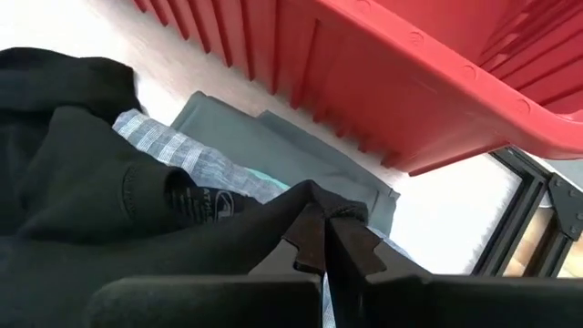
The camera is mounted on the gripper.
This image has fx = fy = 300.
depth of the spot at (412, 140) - 26.0 cm.
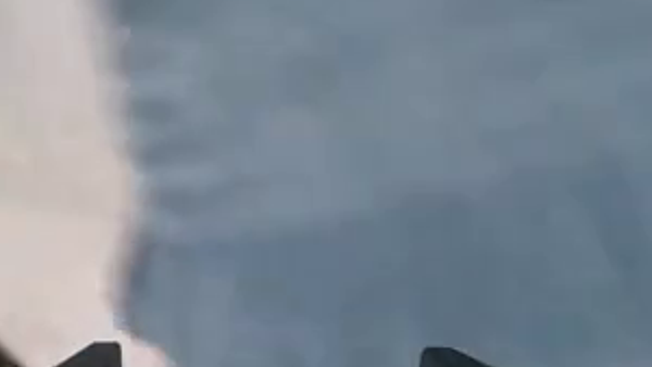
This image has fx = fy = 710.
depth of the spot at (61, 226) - 32.1 cm.
